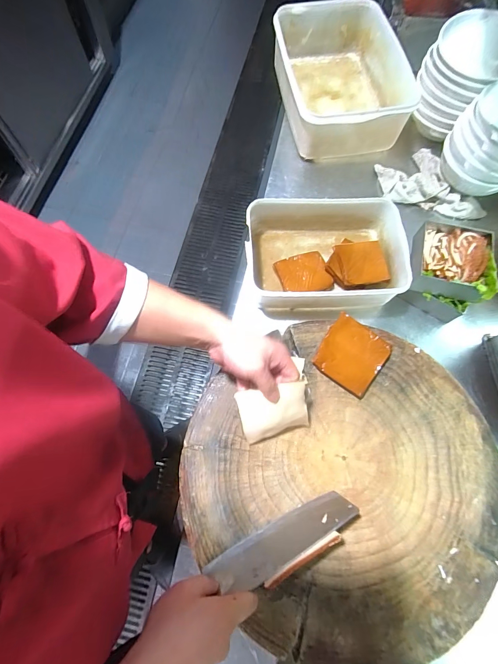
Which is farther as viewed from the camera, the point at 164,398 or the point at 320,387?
the point at 164,398

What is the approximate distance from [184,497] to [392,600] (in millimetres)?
303

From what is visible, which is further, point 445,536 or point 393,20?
point 393,20

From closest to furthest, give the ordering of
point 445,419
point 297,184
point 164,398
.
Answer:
1. point 445,419
2. point 297,184
3. point 164,398

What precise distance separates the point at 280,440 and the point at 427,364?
26.8 cm

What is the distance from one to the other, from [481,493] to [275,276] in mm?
490

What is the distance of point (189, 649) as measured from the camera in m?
0.300

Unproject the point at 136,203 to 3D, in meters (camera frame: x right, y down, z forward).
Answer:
(-0.652, -0.743, 1.921)

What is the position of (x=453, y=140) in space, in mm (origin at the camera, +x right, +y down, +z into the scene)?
(422, -396, 686)

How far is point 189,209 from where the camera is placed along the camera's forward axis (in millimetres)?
2035

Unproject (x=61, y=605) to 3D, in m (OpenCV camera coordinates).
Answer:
(-0.140, 0.205, 0.249)

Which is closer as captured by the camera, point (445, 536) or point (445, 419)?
point (445, 536)

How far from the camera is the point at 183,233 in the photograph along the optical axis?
2001mm

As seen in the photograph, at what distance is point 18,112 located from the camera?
1.461 meters

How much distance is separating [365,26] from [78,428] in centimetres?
111.9

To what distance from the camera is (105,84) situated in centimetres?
208.7

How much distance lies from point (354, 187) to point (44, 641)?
2.881 ft

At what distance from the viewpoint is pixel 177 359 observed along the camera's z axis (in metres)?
1.468

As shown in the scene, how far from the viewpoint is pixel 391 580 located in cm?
44.4

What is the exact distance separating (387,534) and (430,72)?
91.7cm

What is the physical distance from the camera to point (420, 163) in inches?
31.68

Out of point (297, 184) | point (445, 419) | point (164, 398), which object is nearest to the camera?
point (445, 419)

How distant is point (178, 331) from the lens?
41.9 cm
